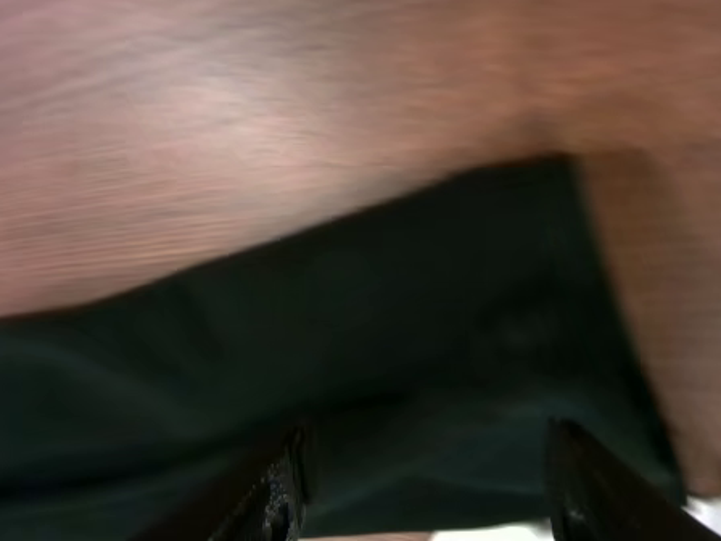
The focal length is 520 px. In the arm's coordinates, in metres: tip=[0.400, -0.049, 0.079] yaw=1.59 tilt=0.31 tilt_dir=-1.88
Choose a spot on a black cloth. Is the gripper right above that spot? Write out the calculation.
Black cloth: at (411, 329)
Going straight down, the gripper lands at: (507, 273)
Gap right in the picture ≈ -0.035 m
Gap up in the picture ≈ -0.026 m
Picture right, in the arm's axes = (cos(yaw), sin(yaw)) = (cos(1.59), sin(1.59)) = (-0.019, 1.000)
Picture up, in the arm's axes = (-sin(yaw), cos(yaw)) = (-1.000, -0.019)
Move = gap right × picture right + gap up × picture up = -0.035 × (-0.019, 1.000) + (-0.026) × (-1.000, -0.019) = (0.027, -0.035) m
Goal = tip + move = (0.400, -0.049) + (0.027, -0.035) = (0.427, -0.084) m
Distance to move = √(0.027² + (-0.035)²) = 0.044 m
Lined up (within 0.02 m)? 0.044 ≥ 0.02, so no
